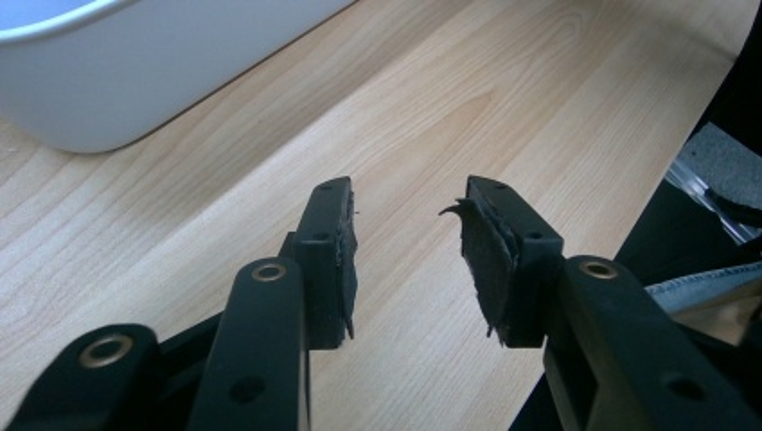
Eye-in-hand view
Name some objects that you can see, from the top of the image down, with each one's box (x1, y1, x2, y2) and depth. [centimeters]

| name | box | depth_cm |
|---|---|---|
| white plastic bin | [0, 0, 352, 153] | 13.1 |
| gray fabric | [678, 124, 762, 208] | 126.8 |

